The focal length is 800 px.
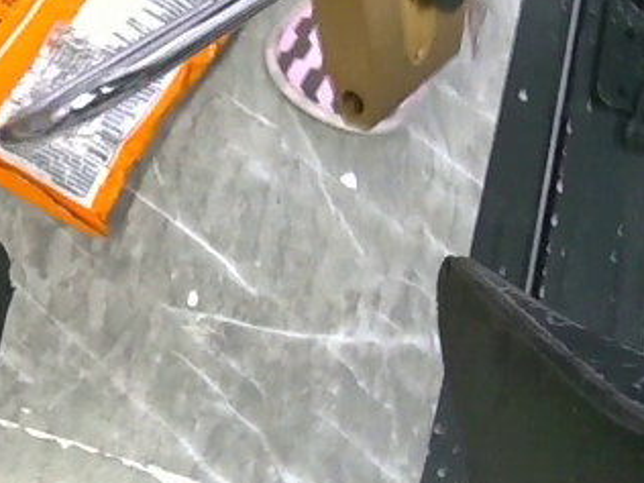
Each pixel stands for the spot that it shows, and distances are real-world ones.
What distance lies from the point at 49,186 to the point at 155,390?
0.370 feet

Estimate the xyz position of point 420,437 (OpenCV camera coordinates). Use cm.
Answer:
(4.8, 9.6, 41.0)

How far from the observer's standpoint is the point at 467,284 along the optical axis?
132 millimetres

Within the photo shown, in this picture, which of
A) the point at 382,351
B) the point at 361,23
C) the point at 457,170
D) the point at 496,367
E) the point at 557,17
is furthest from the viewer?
the point at 557,17

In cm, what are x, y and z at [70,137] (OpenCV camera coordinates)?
(-12.3, -5.1, 37.8)

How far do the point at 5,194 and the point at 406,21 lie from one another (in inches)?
11.16

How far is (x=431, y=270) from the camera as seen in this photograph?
0.434 m

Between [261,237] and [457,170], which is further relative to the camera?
[457,170]

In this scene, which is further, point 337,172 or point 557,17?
point 557,17

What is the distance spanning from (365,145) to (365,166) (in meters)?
0.012

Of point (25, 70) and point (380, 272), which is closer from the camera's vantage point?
point (25, 70)

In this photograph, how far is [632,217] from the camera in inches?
17.98

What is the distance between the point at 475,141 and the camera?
0.457 metres

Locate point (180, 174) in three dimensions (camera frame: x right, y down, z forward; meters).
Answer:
(-0.077, -0.037, 0.424)

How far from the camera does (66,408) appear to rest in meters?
0.385

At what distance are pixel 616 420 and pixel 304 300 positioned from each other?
0.340m

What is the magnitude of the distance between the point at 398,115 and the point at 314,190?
0.211 feet

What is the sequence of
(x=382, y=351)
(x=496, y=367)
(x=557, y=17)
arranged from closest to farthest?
(x=496, y=367) → (x=382, y=351) → (x=557, y=17)

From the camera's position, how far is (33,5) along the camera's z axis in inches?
15.87

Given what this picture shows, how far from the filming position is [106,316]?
39.9 centimetres

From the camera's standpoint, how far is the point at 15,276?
15.62 inches

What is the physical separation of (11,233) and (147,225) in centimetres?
7.0

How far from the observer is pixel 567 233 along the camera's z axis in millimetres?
449
